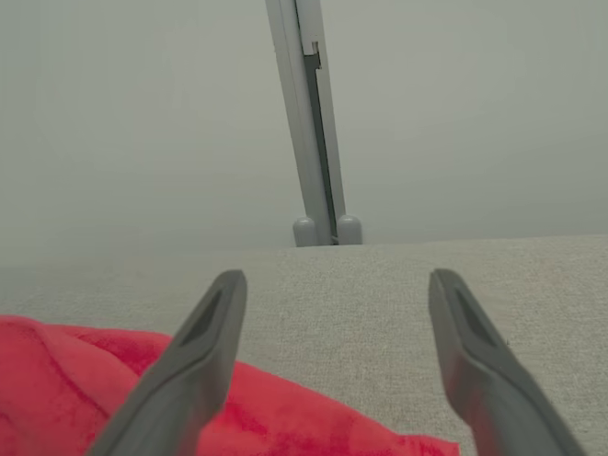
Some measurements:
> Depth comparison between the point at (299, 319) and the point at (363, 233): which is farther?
the point at (363, 233)
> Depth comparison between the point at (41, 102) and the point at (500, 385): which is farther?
the point at (41, 102)
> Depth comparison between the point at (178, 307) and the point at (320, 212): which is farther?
the point at (320, 212)
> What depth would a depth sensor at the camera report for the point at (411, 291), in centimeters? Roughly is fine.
32 cm
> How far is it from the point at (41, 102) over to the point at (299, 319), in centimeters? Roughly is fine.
64 cm
